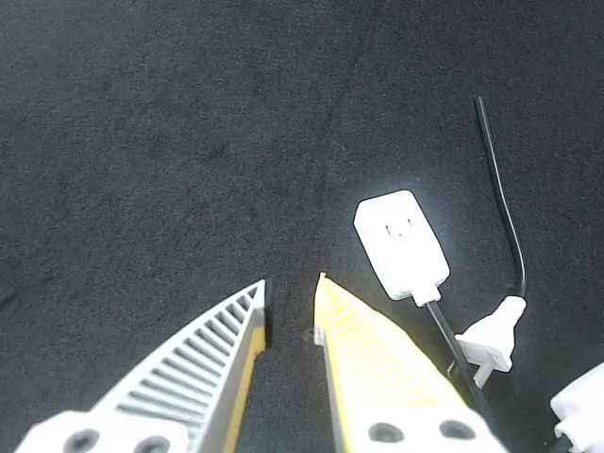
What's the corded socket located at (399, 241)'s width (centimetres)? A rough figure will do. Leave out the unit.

3

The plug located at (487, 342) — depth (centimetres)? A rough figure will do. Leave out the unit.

18

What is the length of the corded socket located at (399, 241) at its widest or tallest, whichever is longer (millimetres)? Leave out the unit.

55

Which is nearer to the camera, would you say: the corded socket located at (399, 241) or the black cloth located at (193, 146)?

corded socket

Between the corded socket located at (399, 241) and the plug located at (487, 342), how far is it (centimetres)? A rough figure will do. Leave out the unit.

6

